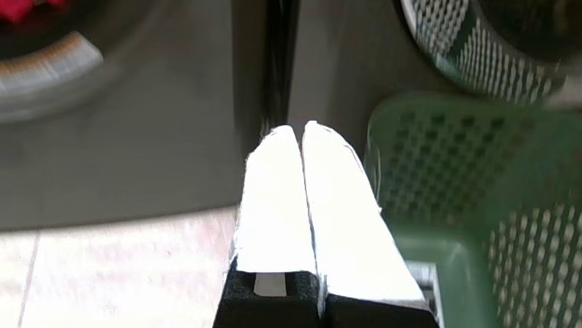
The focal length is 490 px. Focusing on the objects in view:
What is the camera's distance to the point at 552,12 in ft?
1.777

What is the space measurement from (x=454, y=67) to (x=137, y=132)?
0.402 meters

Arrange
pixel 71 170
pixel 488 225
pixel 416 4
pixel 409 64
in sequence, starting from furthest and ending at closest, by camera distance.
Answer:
pixel 488 225
pixel 71 170
pixel 409 64
pixel 416 4

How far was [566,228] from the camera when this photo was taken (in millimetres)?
643

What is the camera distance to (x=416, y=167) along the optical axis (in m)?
0.725

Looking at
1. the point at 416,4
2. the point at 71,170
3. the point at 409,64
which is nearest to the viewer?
the point at 416,4

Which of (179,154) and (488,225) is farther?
(488,225)

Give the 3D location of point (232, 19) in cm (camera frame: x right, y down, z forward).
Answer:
(-6.5, -15.8, 53.5)

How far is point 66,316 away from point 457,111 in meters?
0.625

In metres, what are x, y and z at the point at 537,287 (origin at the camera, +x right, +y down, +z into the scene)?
(0.328, 0.166, 0.682)

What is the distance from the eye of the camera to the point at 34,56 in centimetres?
56.0

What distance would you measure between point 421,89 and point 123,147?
397mm

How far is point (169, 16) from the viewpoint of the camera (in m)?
0.521

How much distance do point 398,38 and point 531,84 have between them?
0.182 meters

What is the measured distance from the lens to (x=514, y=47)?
56.0 cm

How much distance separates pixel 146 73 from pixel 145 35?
4.8cm

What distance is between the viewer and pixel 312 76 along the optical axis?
2.000ft

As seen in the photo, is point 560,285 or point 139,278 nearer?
point 560,285

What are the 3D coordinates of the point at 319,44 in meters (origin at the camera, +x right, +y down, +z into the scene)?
(0.031, -0.136, 0.567)

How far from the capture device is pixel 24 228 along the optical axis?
77.6 cm

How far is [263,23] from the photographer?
572 mm

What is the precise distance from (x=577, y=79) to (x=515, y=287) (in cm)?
30.4

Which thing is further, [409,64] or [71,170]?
[71,170]
